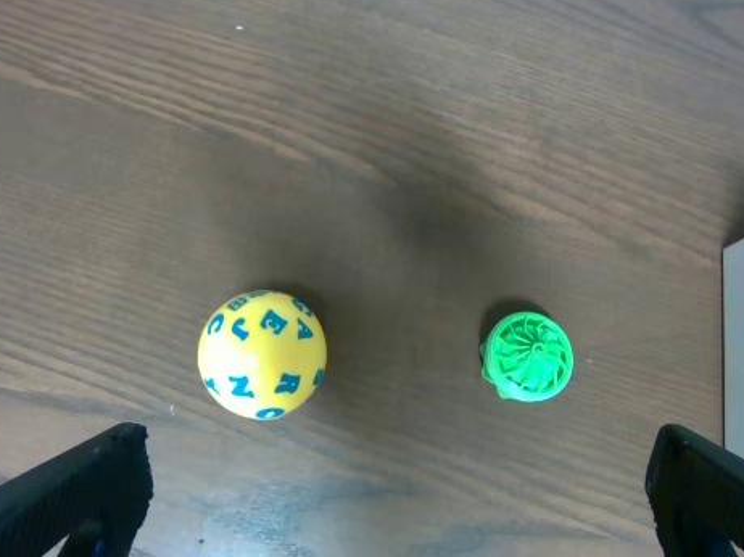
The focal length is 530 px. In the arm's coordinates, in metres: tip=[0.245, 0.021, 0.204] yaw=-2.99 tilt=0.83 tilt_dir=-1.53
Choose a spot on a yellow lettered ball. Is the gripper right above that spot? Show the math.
Yellow lettered ball: pixel (261, 342)
Going straight down, the gripper lands at: (340, 462)
Gap right in the picture ~ -0.042 m
Gap up in the picture ~ 0.053 m
Picture right, in the arm's axes = (cos(yaw), sin(yaw)) = (cos(-2.99), sin(-2.99)) = (-0.989, -0.151)
Picture up, in the arm's axes = (-sin(yaw), cos(yaw)) = (0.151, -0.989)
Move = gap right * picture right + gap up * picture up = -0.042 * (-0.989, -0.151) + 0.053 * (0.151, -0.989) = (0.050, -0.046) m
Target = tip + move = (0.245, 0.021) + (0.050, -0.046) = (0.295, -0.025) m
Distance to move = sqrt(0.050**2 + (-0.046)**2) = 0.068 m
Lined up (within 0.02 m)? 0.068 >= 0.02, so no
